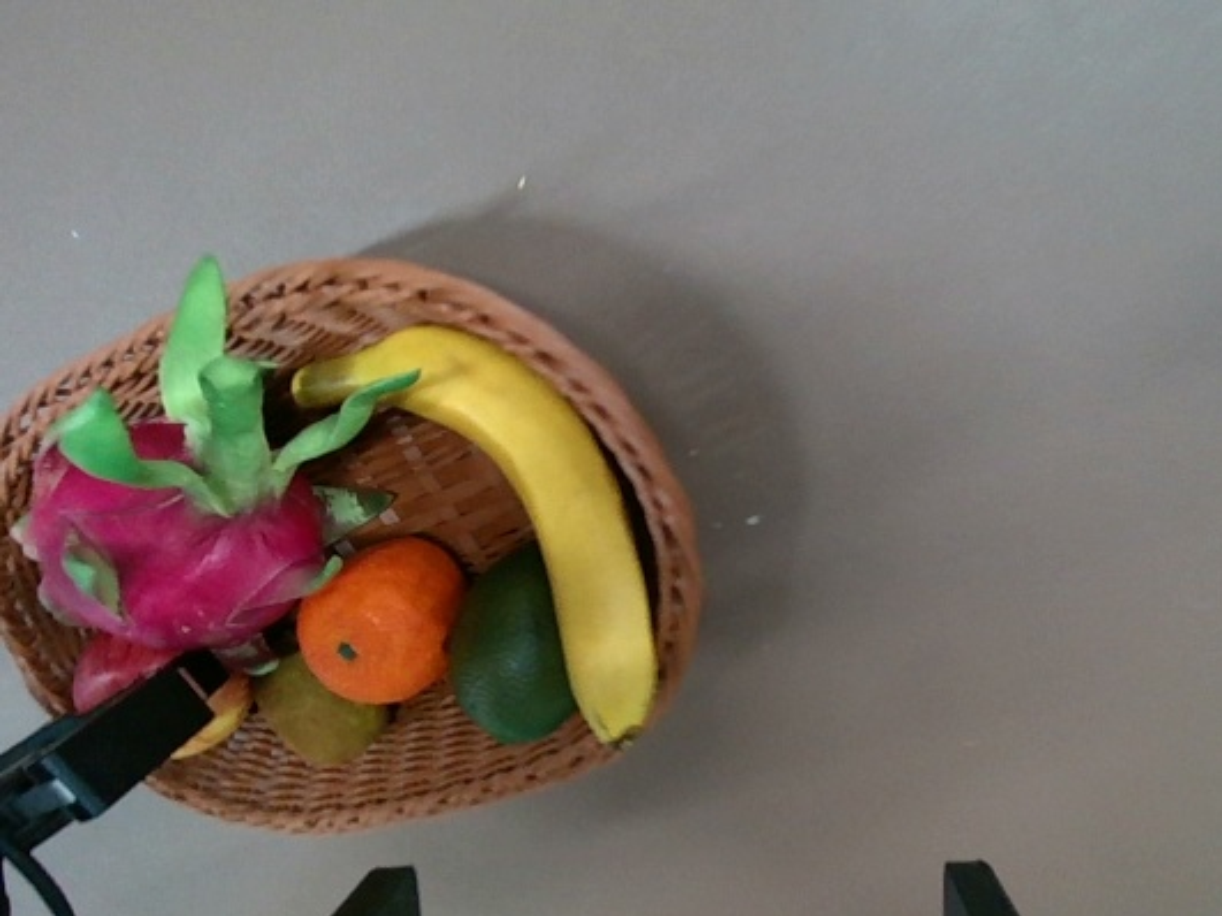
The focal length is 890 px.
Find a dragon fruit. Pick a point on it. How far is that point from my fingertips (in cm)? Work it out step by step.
Where the fingertips would meet: at (683, 880), depth ~ 16.4 cm
Dragon fruit: at (176, 535), depth ~ 33.2 cm
Ahead = object depth - fingertip depth = 33.2 - 16.4 = 16.8 cm
Right of the fingertips ~ -20.2 cm
Down from the fingertips ~ -6.8 cm
Total distance = sqrt(ahead**2 + right**2 + down**2) = sqrt(16.8**2 + (-20.2)**2 + (-6.8)**2) = 27.1 cm
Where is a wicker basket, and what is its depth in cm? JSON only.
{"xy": [304, 311], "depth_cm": 32.6}
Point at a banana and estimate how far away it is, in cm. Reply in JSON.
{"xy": [472, 390], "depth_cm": 33.5}
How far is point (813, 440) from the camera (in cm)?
38.6
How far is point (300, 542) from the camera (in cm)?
35.2
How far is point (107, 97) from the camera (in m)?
0.366
